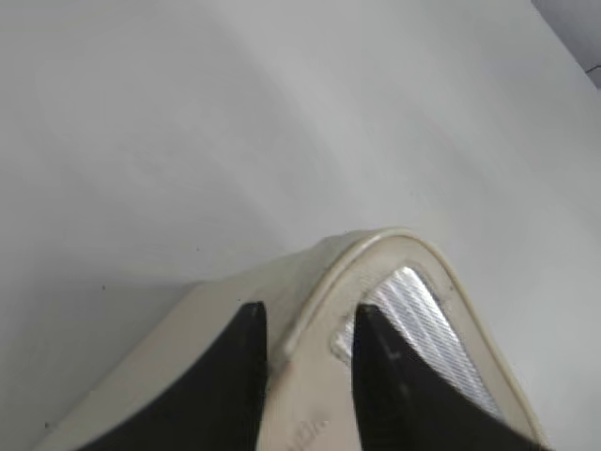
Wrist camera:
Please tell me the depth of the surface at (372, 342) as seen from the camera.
approximately 9.7 cm

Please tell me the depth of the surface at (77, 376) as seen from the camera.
approximately 21.5 cm

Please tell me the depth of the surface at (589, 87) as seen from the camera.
approximately 57.6 cm

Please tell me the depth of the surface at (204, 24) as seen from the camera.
approximately 32.0 cm

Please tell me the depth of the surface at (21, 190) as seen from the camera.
approximately 22.9 cm

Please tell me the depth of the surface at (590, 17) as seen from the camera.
approximately 56.3 cm

